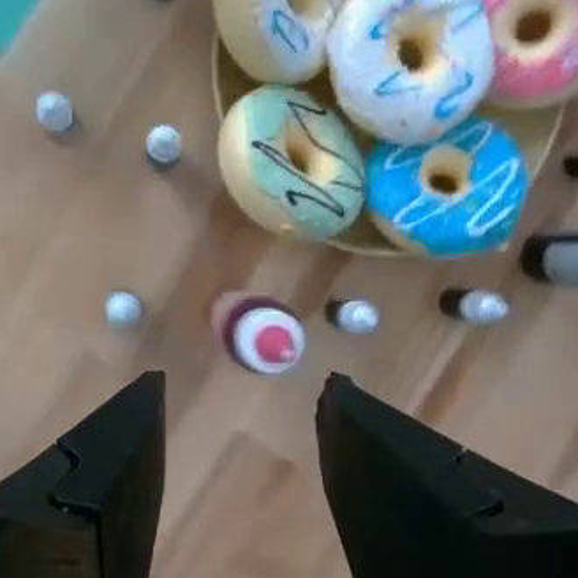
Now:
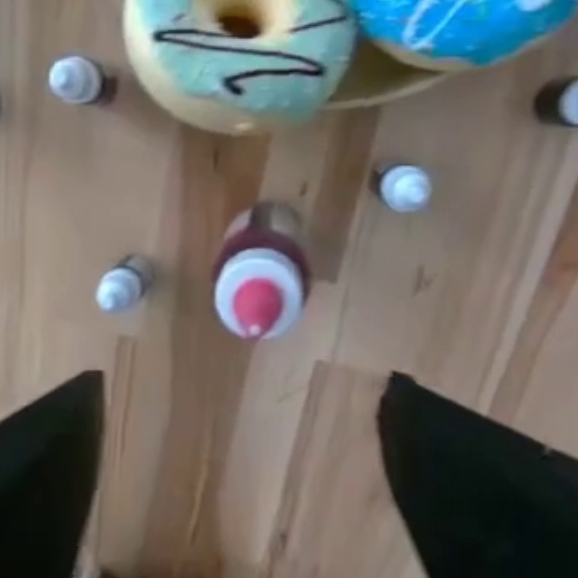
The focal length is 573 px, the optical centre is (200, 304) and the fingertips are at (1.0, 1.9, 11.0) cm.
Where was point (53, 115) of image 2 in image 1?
[117, 159]
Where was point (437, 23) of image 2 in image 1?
[417, 219]
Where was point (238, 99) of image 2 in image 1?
[291, 207]
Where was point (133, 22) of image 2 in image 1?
[236, 126]
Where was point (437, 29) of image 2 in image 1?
[416, 222]
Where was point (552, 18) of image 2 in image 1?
[479, 245]
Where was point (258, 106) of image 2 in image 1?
[300, 217]
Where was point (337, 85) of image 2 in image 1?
[344, 228]
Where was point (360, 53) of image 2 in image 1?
[354, 216]
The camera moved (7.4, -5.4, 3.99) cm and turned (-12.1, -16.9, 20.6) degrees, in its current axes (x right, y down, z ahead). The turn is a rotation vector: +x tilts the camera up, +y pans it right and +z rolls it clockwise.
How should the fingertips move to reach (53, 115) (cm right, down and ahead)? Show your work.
Match in image 1: (117, 159)
Lens distortion: small
With the camera's turn undone = (117, 159) rotated by (12.1, 16.9, -20.6) degrees = (213, 37)
Shift in x = 213 − 53 = 160 px
Pixels from centre = 213 − 200 = 13 px
Depth = (focal length × move right − pixels from centre × move ahead) / shift = (573 × 7.4 − 13 × 3.99) / 160 = (4240.2 − 51.87) / 160 = 4188.33 / 160 = 26.2 cm
Right of the camera = (x − centre x) × depth / focal length = (53 − 200) × 26.2 / 573 = -6.7 cm
Down from the camera = (y − centre y) × depth / focal length = (115 − 304) × 26.2 / 573 = -8.6 cm
Offset = (right, down, depth) − fingertips = (-6.7, -8.6, 26.2) − (1.0, 1.9, 11.0) = (-7.7, -10.5, 15.2) cm
Between the fingers? no
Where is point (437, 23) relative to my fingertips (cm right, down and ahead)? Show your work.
Match in image 1: (417, 219)
Lens distortion: small
With the camera's turn undone = (417, 219) rotated by (12.1, 16.9, -20.6) degrees = (582, -64)
Shift in x = 582 − 437 = 145 px
Pixels from centre = 582 − 200 = 382 px
Depth = (focal length × move right − pixels from centre × move ahead) / shift = (573 × 7.4 − 382 × 3.99) / 145 = (4240.2 − 1524.18) / 145 = 2716.02 / 145 = 18.7 cm
Right of the camera = (x − centre x) × depth / focal length = (437 − 200) × 18.7 / 573 = 7.7 cm
Down from the camera = (y − centre y) × depth / focal length = (23 − 304) × 18.7 / 573 = -9.2 cm
Offset = (right, down, depth) − fingertips = (7.7, -9.2, 18.7) − (1.0, 1.9, 11.0) = (6.7, -11.1, 7.7) cm
Between the fingers? no
